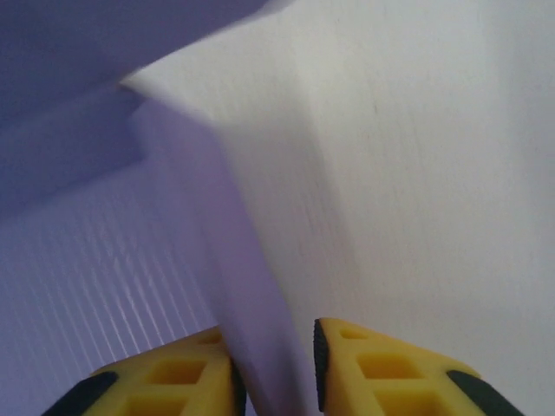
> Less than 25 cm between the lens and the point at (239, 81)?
yes
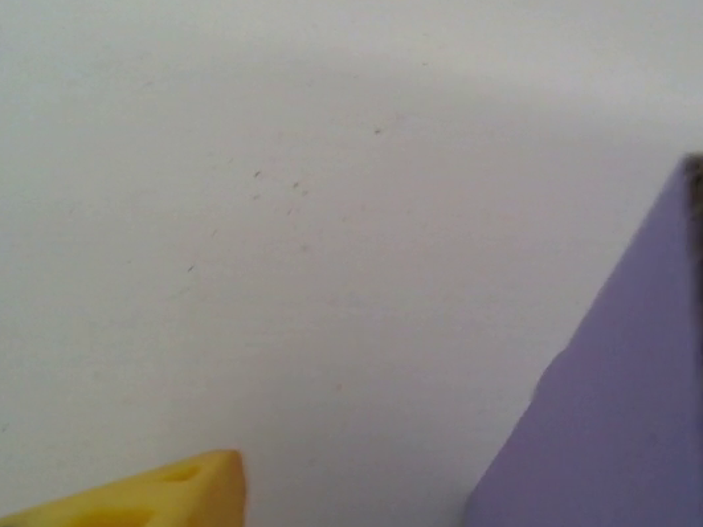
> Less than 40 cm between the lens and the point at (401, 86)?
yes
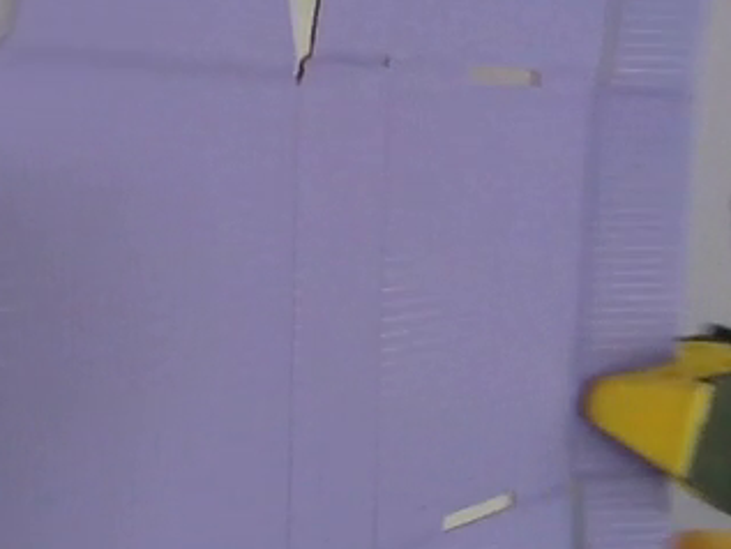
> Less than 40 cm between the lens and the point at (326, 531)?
yes
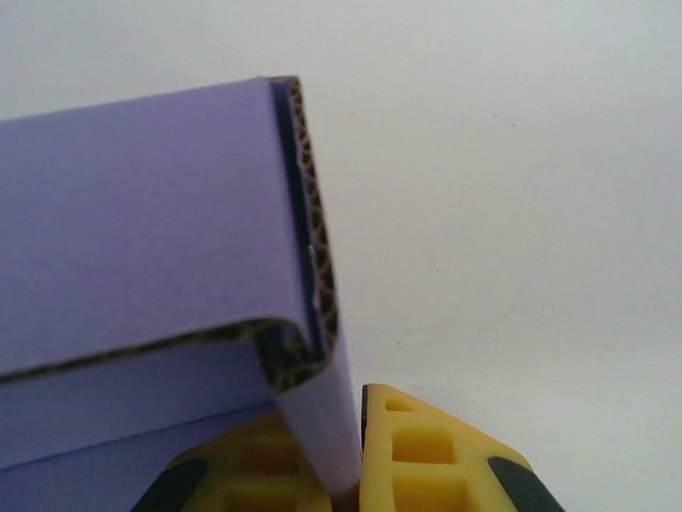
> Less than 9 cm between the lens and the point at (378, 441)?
yes
